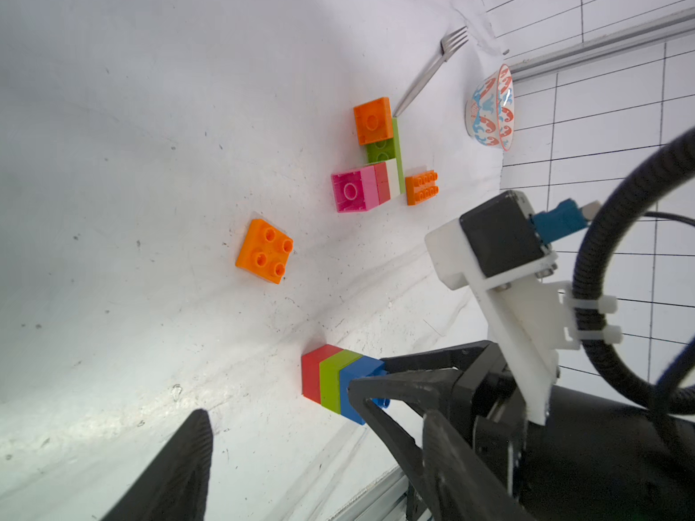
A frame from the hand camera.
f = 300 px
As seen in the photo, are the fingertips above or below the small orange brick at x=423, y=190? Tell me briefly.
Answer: In the photo, the fingertips are below the small orange brick at x=423, y=190.
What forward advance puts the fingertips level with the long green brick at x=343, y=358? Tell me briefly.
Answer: Around 10.8 centimetres to go.
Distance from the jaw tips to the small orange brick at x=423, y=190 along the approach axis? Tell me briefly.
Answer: 29.7 centimetres or so.
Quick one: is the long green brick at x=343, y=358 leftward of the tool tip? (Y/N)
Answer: N
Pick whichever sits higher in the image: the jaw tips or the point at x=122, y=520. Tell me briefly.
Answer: In the image, the jaw tips appear higher than the point at x=122, y=520.
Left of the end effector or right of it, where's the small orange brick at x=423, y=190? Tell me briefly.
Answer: Pretty sure it's right.
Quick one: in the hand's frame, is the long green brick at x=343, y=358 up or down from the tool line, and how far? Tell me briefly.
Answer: Move 8.0 centimetres down.
